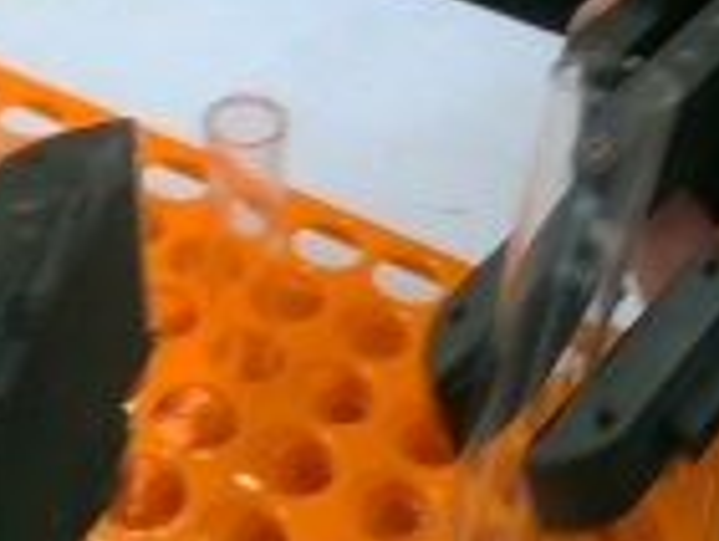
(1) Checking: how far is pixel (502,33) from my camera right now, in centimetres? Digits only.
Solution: 49.2
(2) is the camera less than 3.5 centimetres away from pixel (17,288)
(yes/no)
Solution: No
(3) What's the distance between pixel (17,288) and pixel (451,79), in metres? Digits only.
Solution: 0.385
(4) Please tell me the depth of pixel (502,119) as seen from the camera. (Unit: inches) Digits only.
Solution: 17.2
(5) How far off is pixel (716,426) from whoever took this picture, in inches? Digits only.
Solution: 6.1
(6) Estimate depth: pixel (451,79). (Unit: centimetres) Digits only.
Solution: 45.2
